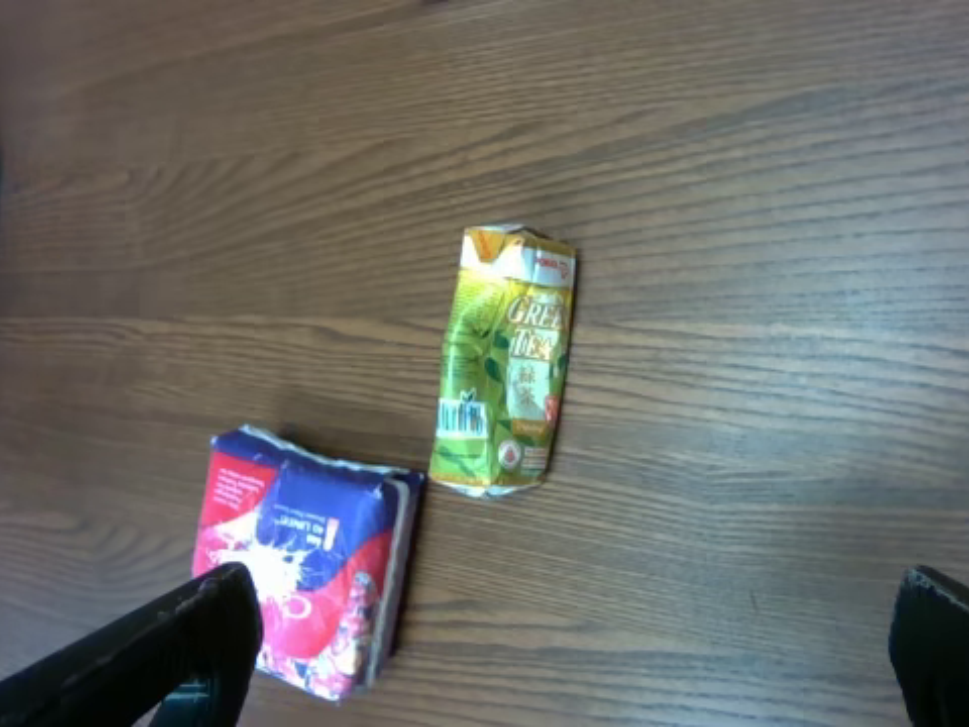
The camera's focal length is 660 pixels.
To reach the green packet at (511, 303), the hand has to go left.
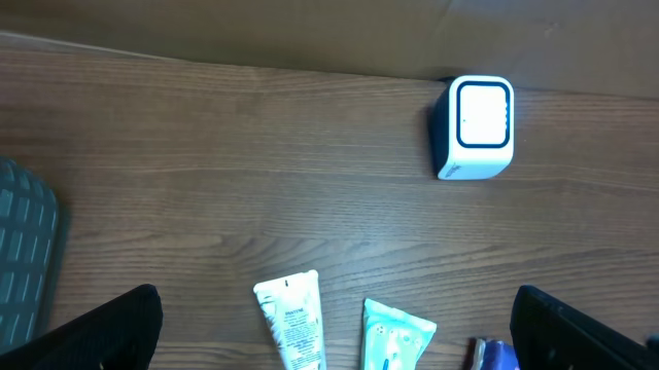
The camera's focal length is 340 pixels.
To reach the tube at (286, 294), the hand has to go left.
